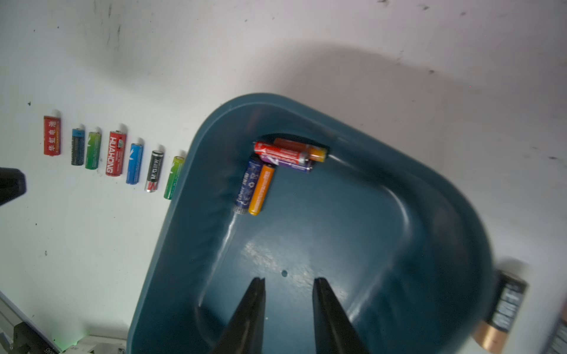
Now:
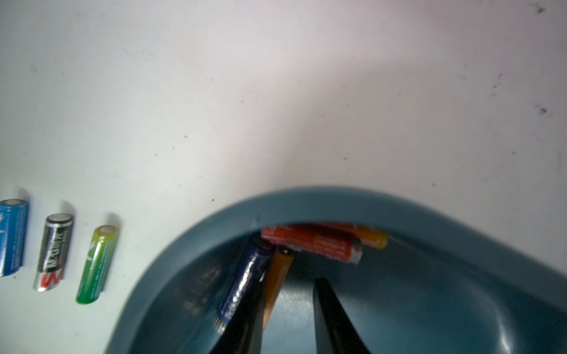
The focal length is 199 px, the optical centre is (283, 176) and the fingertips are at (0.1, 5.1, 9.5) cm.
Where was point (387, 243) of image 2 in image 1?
[326, 157]
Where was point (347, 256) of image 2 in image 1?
[297, 159]
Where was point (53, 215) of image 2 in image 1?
[155, 150]
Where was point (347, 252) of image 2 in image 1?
[297, 157]
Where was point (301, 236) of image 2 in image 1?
[274, 149]
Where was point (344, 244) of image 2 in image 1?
[296, 152]
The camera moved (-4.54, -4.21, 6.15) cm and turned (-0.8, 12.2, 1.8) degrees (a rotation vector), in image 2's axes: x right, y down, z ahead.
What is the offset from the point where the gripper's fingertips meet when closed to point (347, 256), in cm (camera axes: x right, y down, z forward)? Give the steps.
In image 1: (297, 159)
Lens distortion: small, but non-square pixels can throw off triangulation
Estimated depth: about 8.4 cm
Right of the camera: about 2.7 cm
Down from the camera: about 3.2 cm
Offset = (right, down, depth) - fingertips = (2.7, 3.2, 8.4) - (0.1, 5.1, 9.5) = (2.6, -1.9, -1.1) cm
Is that point where the fingertips would close? no
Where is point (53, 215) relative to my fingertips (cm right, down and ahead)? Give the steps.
In image 1: (155, 150)
Lens distortion: small, but non-square pixels can throw off triangulation
Estimated depth: about 10.9 cm
Right of the camera: about -12.7 cm
Down from the camera: about 2.0 cm
Offset = (right, down, depth) - fingertips = (-12.7, 2.0, 10.9) - (0.1, 5.1, 9.5) = (-12.8, -3.1, 1.4) cm
Is that point where the fingertips would close? no
